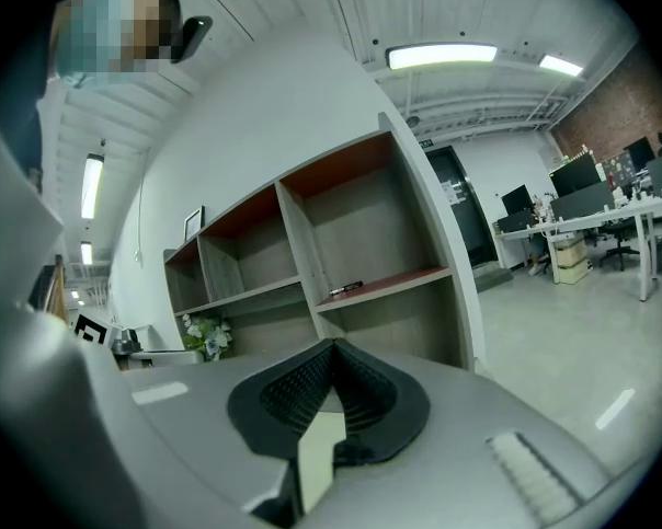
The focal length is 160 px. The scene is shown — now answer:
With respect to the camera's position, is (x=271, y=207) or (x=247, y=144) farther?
(x=247, y=144)

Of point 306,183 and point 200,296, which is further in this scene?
point 200,296

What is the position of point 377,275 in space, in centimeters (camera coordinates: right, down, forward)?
(11.3, 2.7, 39.0)

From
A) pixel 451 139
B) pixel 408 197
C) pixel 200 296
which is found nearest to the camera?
pixel 408 197

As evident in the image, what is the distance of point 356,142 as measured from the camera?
0.862 ft

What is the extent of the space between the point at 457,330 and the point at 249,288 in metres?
0.58

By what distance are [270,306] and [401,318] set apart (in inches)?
14.72

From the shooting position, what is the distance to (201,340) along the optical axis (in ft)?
1.47

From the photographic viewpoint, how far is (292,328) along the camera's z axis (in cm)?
47.7

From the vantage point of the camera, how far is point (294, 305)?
46.8 cm

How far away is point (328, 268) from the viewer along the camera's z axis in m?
0.43

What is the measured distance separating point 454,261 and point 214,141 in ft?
3.41

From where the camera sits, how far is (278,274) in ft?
1.57

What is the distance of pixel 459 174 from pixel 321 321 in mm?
3693

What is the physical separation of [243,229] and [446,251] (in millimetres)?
548

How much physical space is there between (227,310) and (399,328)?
0.57 metres

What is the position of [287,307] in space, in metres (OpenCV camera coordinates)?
(-0.128, 0.127, 0.476)

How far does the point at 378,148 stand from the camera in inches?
11.46

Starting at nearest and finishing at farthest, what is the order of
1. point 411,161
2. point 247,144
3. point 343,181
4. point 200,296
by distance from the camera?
point 411,161 < point 343,181 < point 247,144 < point 200,296

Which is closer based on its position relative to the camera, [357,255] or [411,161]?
[411,161]

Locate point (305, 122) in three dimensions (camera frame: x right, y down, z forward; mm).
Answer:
(-89, -471, 440)

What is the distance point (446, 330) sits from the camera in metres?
0.34

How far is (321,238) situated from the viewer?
16.98 inches
